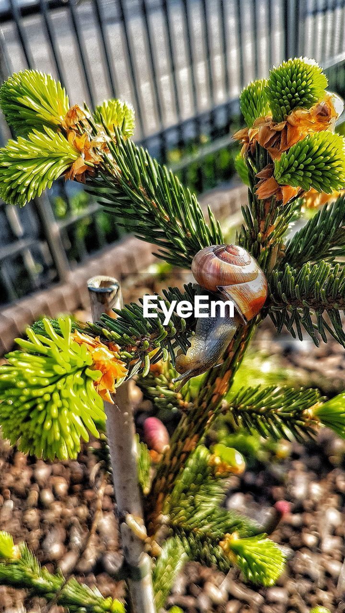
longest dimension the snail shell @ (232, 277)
1.9 cm

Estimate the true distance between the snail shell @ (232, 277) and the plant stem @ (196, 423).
7.4 cm

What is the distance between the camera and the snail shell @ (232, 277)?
16.3 cm

